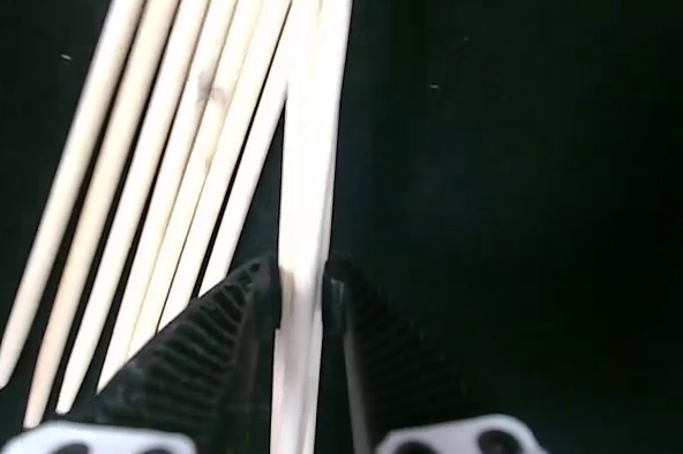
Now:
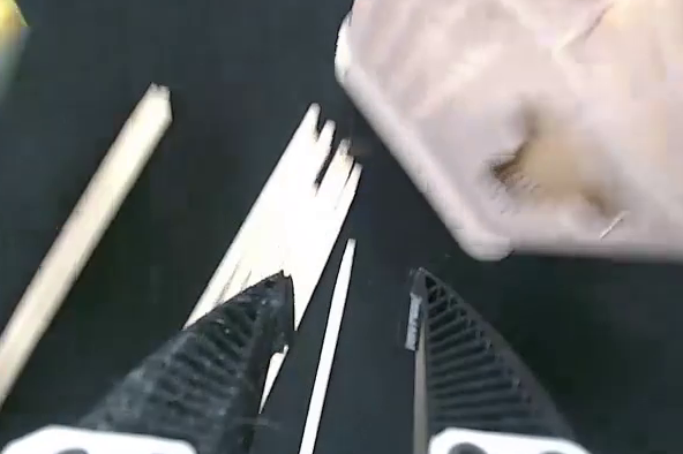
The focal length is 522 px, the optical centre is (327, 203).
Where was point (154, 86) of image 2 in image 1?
out of view
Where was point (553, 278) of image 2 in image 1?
out of view
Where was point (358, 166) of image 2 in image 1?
out of view
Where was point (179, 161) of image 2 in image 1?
out of view
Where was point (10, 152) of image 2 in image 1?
out of view
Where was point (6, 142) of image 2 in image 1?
out of view
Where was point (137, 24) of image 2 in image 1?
out of view
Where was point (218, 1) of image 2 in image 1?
out of view
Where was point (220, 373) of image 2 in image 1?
on the gripper
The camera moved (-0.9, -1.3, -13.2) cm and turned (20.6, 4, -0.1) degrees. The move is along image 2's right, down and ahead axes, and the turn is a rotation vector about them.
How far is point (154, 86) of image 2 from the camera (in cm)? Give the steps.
Same point in image 1: out of view, so can't triangulate
Depth by eye: about 27.1 cm
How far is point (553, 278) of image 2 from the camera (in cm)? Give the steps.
Same point in image 1: out of view, so can't triangulate
Depth by eye: about 28.3 cm
